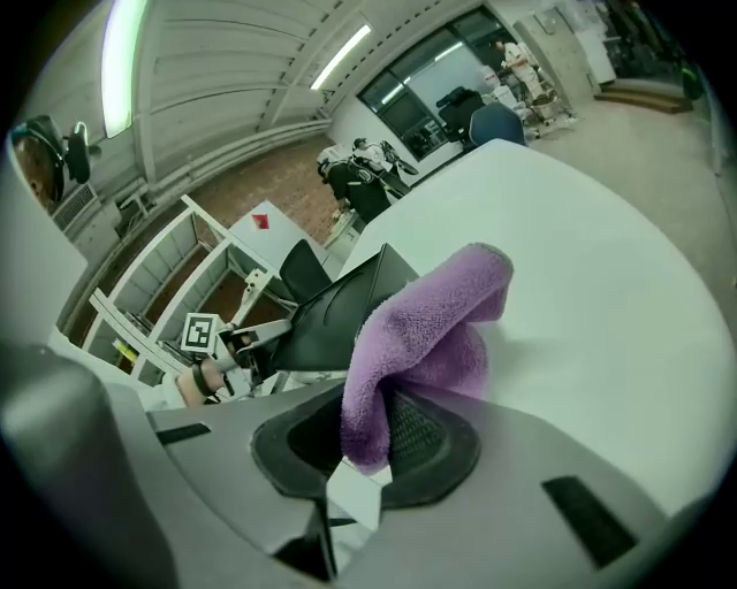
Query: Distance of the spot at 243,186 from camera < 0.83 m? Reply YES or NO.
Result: NO
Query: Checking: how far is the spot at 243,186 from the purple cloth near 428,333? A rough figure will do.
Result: Straight-line distance, the spot at 243,186 to the purple cloth near 428,333: 2.9 m.
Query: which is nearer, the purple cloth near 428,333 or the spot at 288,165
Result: In the depth comparison of the purple cloth near 428,333 and the spot at 288,165, the closer one is the purple cloth near 428,333.
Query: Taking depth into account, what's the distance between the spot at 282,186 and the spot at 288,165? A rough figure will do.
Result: The spot at 282,186 and the spot at 288,165 are 0.6 m apart.
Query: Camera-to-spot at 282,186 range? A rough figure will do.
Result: From the viewpoint of this photo, the spot at 282,186 is 2.3 m away.
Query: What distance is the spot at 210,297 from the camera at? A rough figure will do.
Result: The spot at 210,297 is at a depth of 1.4 m.
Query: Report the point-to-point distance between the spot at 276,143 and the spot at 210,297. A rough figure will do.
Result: The spot at 210,297 lies at a distance from the spot at 276,143 of about 2.7 m.
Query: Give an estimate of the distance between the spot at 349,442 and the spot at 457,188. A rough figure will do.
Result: Straight-line distance, the spot at 349,442 to the spot at 457,188: 0.5 m.
